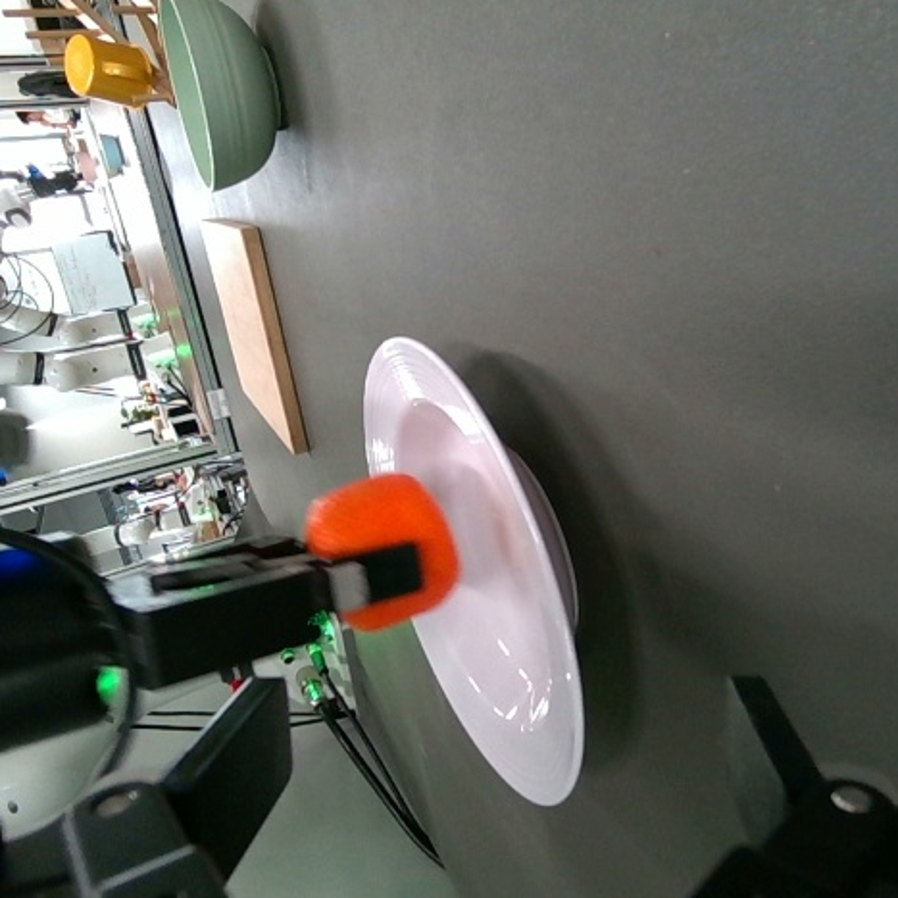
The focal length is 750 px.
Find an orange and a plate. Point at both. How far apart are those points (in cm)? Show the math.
Orange: pixel (375, 508), depth ≈ 32.6 cm
Plate: pixel (498, 648), depth ≈ 37.2 cm
Gap in the image plane ≈ 9.0 cm
Depth gap = 37.2 - 32.6 = 4.6 cm
Total distance = sqrt(gap in the image plane^2 + depth gap^2) = sqrt(9.0^2 + 4.6^2) = 10.1 cm
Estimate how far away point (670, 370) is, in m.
0.219
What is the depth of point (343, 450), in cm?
64.0
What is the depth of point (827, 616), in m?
0.188
